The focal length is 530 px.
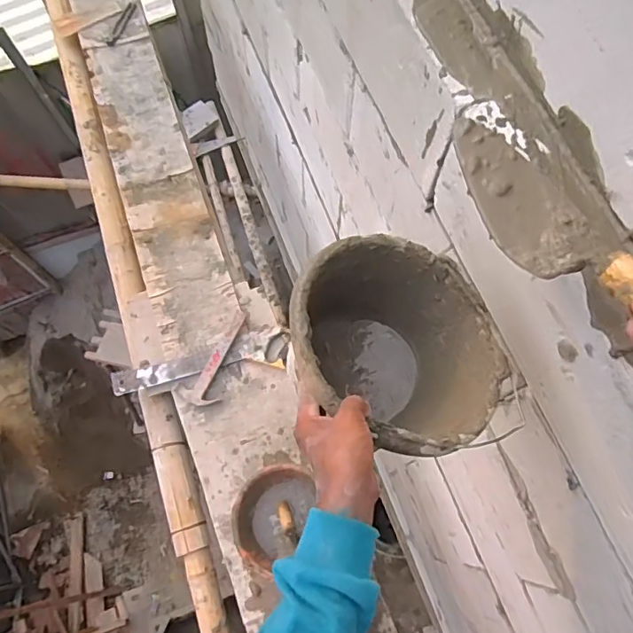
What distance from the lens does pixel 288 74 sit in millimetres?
1360

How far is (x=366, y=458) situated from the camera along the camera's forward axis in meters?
0.437

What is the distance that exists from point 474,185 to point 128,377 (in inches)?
46.48

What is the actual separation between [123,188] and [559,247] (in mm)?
1420

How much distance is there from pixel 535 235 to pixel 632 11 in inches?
8.18

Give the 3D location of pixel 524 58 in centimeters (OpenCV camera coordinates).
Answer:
(24.1, -29.8, 60.9)

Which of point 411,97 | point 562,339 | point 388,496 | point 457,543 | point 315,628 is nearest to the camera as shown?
point 315,628

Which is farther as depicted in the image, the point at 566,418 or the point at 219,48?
the point at 219,48

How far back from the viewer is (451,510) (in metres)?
1.284

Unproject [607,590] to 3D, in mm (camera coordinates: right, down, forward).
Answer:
(377, 355, 681)

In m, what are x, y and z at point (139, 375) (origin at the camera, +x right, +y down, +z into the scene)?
(-0.479, 0.160, 1.426)

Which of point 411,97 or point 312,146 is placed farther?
point 312,146

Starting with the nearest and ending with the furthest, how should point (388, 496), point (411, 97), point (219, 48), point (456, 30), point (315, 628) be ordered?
point (315, 628) → point (456, 30) → point (411, 97) → point (388, 496) → point (219, 48)

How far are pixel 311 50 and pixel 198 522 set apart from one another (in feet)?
3.830

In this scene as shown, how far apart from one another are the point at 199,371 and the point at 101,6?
1.286 m

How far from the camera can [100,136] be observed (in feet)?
5.569

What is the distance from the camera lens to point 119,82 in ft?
5.636

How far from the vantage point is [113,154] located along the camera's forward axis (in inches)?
65.10

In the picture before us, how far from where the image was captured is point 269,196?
8.112ft

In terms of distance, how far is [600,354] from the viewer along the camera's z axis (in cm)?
53.4

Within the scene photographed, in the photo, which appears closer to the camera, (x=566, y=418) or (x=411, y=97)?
(x=566, y=418)

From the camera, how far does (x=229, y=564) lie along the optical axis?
1269 mm

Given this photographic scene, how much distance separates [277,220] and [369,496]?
2.128 m
